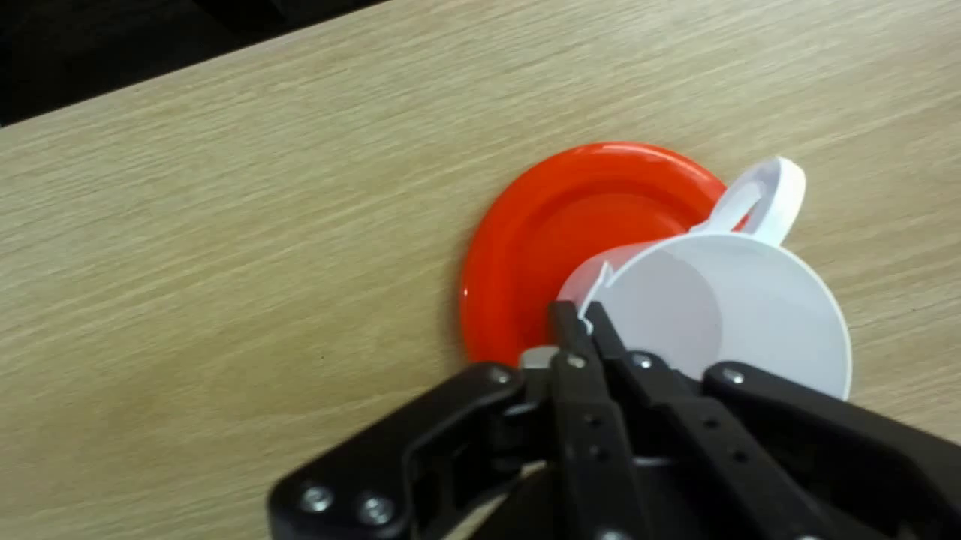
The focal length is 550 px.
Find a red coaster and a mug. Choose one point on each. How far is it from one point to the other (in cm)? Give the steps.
Red coaster: at (519, 247), depth ~ 23.6 cm
Mug: at (773, 316), depth ~ 17.7 cm
Difference in the image plane ~ 8.1 cm
Depth difference = 23.6 - 17.7 = 5.9 cm
Straight-line distance = sqrt(difference in the image plane**2 + depth difference**2) = sqrt(8.1**2 + 5.9**2) = 10.0 cm
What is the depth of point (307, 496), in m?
0.09
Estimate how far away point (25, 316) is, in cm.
23.7
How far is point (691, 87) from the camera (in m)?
0.24
